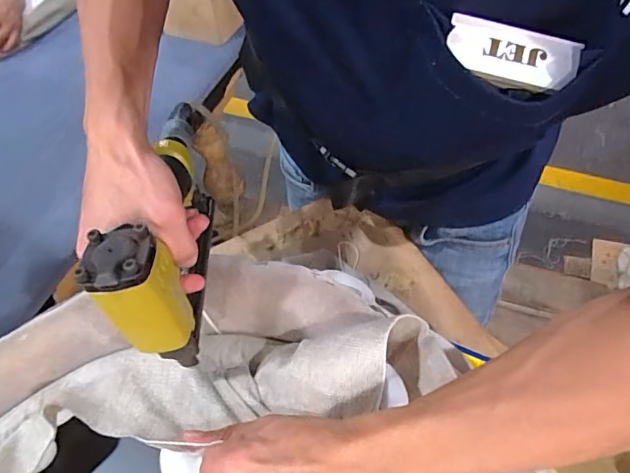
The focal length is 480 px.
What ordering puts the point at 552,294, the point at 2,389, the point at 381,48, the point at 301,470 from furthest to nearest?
the point at 552,294, the point at 2,389, the point at 301,470, the point at 381,48

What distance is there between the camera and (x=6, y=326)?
2.854 ft

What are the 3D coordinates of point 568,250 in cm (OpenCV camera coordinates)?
(82.7, 4.7, 158.0)

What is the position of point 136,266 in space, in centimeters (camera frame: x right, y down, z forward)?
(-10.5, 1.7, 28.4)

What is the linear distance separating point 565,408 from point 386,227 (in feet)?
1.12

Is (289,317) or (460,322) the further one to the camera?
(460,322)

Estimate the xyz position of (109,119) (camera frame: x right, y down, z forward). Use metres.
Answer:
(-0.139, -0.079, 0.326)

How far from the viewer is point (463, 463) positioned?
0.888 feet

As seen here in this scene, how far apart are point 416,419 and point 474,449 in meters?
0.04

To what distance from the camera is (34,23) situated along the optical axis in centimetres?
133.5

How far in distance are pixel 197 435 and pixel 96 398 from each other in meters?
0.09

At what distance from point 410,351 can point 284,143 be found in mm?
308

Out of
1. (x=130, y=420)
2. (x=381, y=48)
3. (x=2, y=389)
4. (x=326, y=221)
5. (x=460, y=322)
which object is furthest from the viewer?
(x=326, y=221)

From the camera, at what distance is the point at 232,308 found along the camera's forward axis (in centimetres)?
42.8

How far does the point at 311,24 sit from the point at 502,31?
11.3 centimetres

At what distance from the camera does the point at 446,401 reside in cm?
28.0

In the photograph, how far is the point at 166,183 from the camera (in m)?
0.33

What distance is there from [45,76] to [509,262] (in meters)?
1.29

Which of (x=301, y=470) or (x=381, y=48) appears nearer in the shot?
(x=381, y=48)

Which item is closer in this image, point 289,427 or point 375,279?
point 289,427

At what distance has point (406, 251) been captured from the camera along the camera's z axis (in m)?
0.54

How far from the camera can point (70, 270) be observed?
3.162 ft

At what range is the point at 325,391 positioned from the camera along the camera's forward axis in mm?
338
